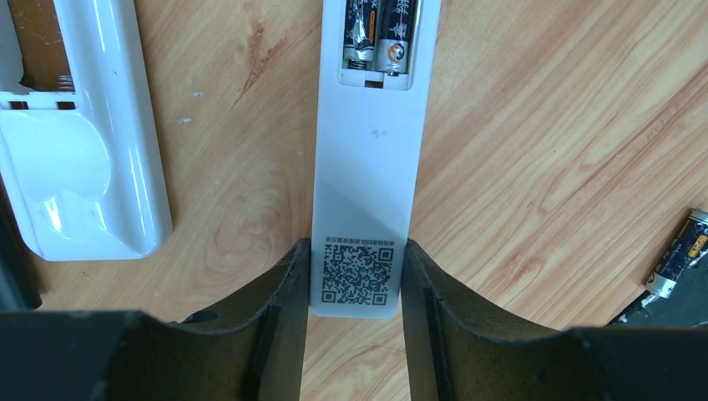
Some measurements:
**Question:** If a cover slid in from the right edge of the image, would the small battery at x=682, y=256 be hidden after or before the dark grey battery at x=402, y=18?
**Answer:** Before

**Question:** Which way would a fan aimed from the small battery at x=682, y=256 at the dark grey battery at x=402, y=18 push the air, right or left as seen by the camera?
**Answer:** Left

